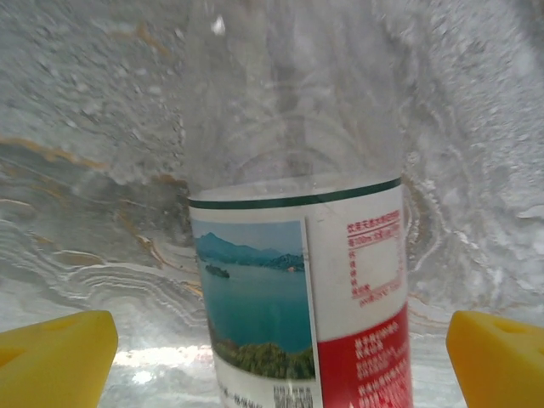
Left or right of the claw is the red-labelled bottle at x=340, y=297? right
